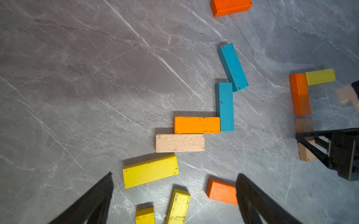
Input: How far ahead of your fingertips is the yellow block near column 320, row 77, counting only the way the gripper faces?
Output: 23.2 cm
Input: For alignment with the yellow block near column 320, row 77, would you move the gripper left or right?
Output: right
